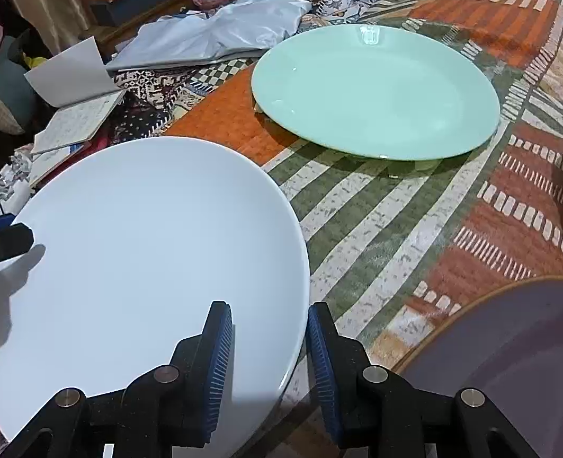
1. Find the real distance, not the image one, between the point at (18, 227) and the point at (452, 169).
25.1 centimeters
2. How far into the scene is the point at (332, 296), counting from the camera?
13.8 centimeters
3. what is distance of the point at (279, 1) to the camera
66.0 centimeters
